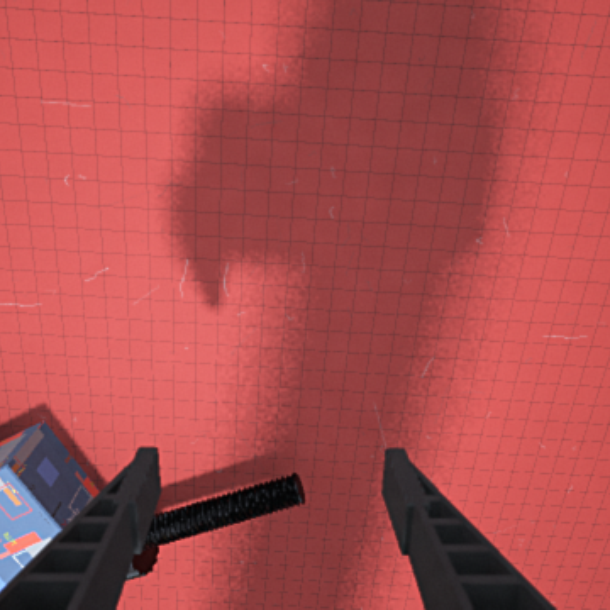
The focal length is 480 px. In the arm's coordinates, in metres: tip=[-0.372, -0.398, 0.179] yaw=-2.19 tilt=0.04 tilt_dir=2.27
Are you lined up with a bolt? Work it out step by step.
Bolt: pixel (216, 517)
Spot straight below the gripper: (274, 349)
Offset right in the picture: about -0.029 m
Offset up in the picture: about -0.081 m
Picture right, in the arm's axes = (cos(yaw), sin(yaw)) = (cos(-2.19), sin(-2.19)) = (-0.580, -0.814)
Picture up, in the arm's axes = (-sin(yaw), cos(yaw)) = (0.814, -0.580)
Move = offset right * picture right + offset up * picture up = -0.029 * (-0.580, -0.814) + (-0.081) * (0.814, -0.580) = (-0.049, 0.071) m
Target = tip + move = (-0.372, -0.398) + (-0.049, 0.071) = (-0.421, -0.327) m
Distance to move = sqrt((-0.049)^2 + 0.071^2) = 0.086 m
Lined up (within 0.02 m)? 0.086 >= 0.02, so no
